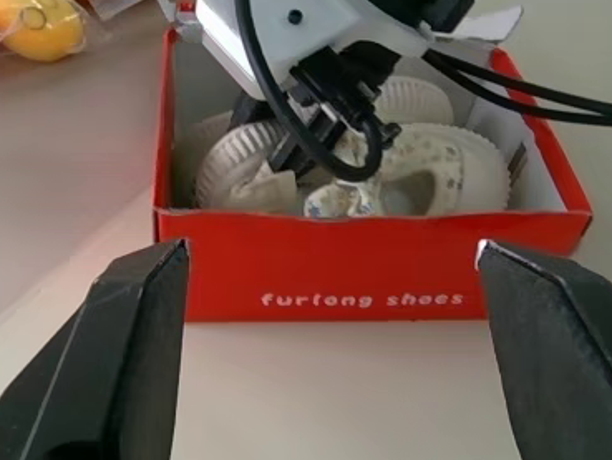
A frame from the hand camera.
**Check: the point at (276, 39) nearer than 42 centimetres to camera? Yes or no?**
yes

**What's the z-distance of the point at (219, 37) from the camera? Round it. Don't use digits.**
twenty-five centimetres

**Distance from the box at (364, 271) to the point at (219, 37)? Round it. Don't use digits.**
twelve centimetres

